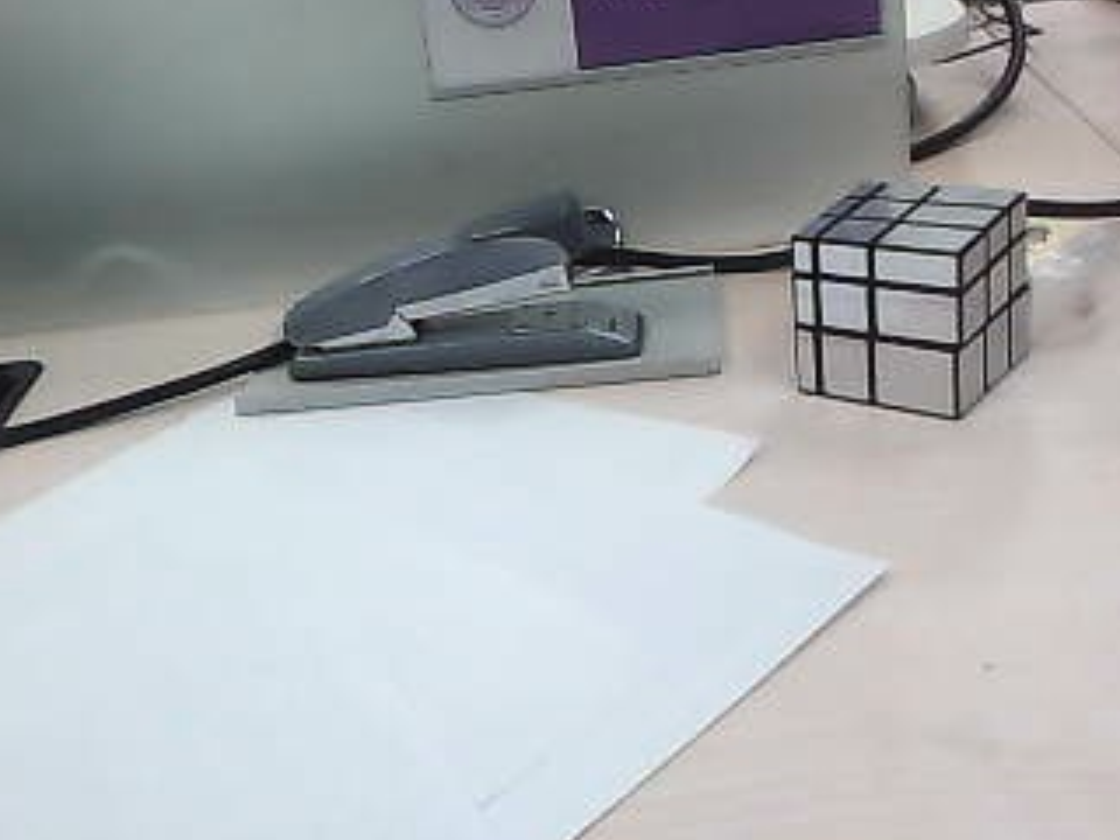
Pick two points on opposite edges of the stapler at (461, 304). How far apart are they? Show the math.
Physical size ≈ 5.1 cm
Opposite edges: (457, 232), (466, 369)
Size in pixels = √((466 − 457)² + (369 − 232)²) = 137 px
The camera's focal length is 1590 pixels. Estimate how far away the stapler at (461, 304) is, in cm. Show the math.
Depth = focal length × physical size ÷ size in pixels = 1590 × 5.1 ÷ 137 = 59.2 cm
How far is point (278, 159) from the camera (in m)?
0.680
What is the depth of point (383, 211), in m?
0.686
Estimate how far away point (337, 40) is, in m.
0.654
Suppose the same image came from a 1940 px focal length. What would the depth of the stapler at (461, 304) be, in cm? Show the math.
Depth = focal length × physical size ÷ size in pixels = 1940 × 5.1 ÷ 137 = 72.2 cm
